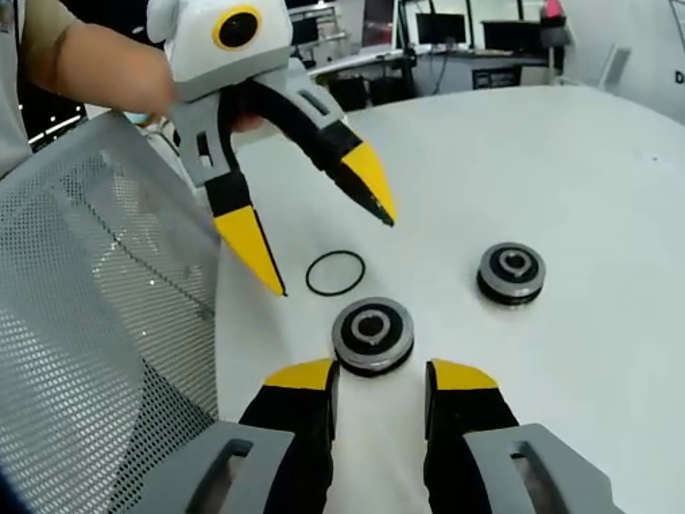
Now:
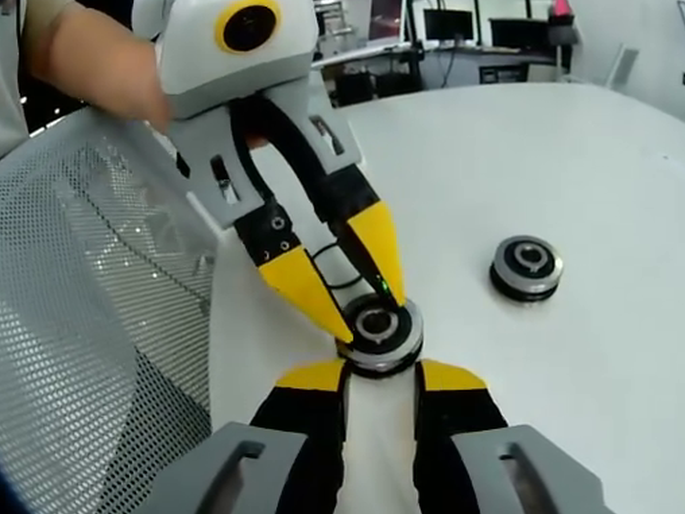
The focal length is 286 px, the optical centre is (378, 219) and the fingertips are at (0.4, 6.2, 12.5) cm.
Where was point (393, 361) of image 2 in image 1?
[386, 361]
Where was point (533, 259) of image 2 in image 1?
[517, 265]
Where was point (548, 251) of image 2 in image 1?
[531, 257]
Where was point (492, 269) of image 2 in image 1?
[479, 275]
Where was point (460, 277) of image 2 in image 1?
[448, 282]
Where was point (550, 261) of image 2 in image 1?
[534, 266]
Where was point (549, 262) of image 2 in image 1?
[533, 267]
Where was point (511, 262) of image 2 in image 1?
[496, 268]
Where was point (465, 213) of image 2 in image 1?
[454, 221]
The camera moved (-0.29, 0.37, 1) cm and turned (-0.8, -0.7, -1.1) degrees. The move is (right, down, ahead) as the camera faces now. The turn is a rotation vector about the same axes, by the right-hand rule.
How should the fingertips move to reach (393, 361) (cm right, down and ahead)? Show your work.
In image 1: (386, 361)
Lens distortion: small
Without the rotation = (386, 361) rotated by (0.8, 0.7, 1.1) degrees = (387, 356)
Disparity in x = 387 - 393 = -6 px, too small to triangulate
Estimated depth ≈ 11.0 cm
Right of the camera ≈ 0.6 cm
Down from the camera ≈ 6.0 cm
From the fingertips = (right, down, depth) - fingertips = (0.6, 6.0, 11.0) - (0.4, 6.2, 12.5) = (0.2, -0.2, -1.5) cm
Between the fingers? yes
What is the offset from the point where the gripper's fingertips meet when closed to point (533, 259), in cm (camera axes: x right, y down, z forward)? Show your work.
In image 1: (517, 265)
Lens distortion: too large to triangulate
Estimated depth ≈ 14.0 cm
Right of the camera ≈ 8.6 cm
Down from the camera ≈ 2.2 cm
From the fingertips = (right, down, depth) - fingertips = (8.6, 2.2, 14.0) - (0.4, 6.2, 12.5) = (8.2, -4.0, 1.5) cm
Between the fingers? no
